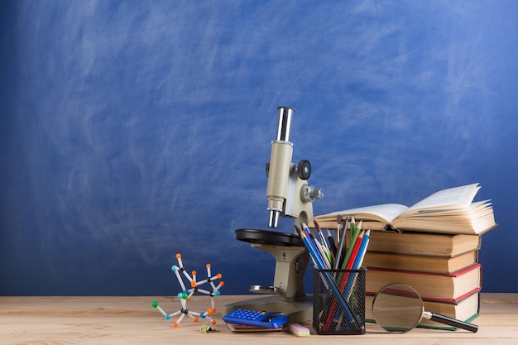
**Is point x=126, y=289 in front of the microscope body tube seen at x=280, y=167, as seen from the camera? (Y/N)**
N

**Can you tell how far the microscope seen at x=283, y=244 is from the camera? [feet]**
approximately 4.6 ft

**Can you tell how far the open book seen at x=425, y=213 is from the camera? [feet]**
approximately 4.3 ft

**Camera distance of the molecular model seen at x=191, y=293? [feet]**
approximately 4.6 ft

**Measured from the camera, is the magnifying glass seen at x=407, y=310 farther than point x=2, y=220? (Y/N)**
N

